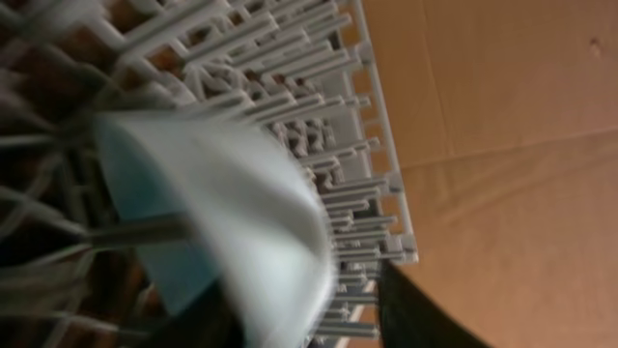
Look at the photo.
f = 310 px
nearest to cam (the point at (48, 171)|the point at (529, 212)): The point at (48, 171).
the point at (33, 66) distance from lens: 15.2cm.
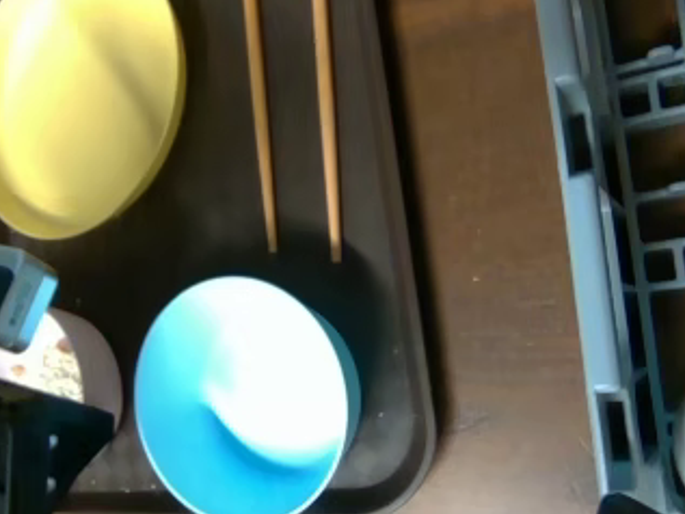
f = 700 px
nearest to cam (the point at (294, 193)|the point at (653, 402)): The point at (653, 402).
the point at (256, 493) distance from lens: 34.5cm.
